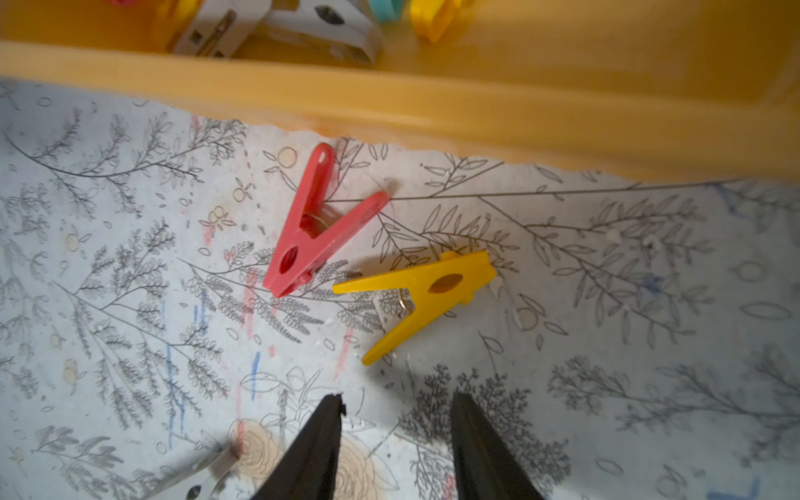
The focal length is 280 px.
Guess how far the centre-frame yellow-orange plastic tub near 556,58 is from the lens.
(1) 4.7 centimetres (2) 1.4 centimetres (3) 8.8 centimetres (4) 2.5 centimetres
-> (3)
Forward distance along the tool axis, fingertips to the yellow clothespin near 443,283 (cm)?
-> 1.8 centimetres.
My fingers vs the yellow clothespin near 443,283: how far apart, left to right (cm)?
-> 1.5 centimetres right.
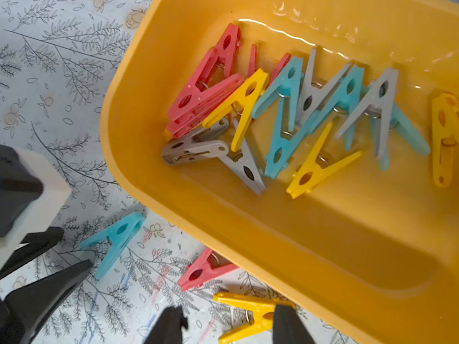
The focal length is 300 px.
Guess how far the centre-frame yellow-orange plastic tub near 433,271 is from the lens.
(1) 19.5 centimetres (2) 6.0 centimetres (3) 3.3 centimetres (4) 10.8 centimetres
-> (1)
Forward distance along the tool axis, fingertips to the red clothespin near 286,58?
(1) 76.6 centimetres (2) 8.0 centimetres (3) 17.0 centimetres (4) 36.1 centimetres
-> (3)
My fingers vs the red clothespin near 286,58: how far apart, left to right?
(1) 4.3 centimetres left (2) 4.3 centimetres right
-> (2)
